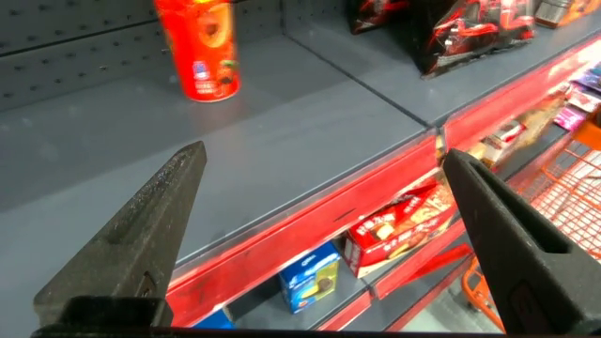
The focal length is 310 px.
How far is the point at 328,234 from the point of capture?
0.269m

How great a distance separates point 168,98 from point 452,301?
3.547 feet

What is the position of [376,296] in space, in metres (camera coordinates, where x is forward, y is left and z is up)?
(0.641, -0.161, -0.257)

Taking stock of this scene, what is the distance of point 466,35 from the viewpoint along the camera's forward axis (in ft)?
1.187

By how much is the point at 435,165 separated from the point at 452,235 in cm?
48.3

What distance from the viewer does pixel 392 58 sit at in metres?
0.417

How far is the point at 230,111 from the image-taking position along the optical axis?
13.14 inches

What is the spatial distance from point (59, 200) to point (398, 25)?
0.494 meters

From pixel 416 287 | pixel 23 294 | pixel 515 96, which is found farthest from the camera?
pixel 416 287

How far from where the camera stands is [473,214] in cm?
10.4

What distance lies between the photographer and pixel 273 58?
0.415 meters

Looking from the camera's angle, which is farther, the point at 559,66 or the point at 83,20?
the point at 559,66

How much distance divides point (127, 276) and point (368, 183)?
232mm

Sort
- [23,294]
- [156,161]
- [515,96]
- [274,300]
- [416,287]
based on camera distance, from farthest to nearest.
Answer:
[416,287] → [274,300] → [515,96] → [156,161] → [23,294]

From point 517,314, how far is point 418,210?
57.4 centimetres

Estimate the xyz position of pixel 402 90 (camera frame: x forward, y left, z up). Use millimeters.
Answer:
(362, -122, 96)

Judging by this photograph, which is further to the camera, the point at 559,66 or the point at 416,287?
the point at 416,287

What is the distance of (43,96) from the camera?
34.6cm

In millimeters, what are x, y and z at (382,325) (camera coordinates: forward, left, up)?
(905, -248, -449)

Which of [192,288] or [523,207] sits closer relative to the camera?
[523,207]

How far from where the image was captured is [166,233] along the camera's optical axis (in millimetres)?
93

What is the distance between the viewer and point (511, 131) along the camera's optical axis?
713 millimetres

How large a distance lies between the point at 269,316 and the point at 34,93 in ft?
1.599
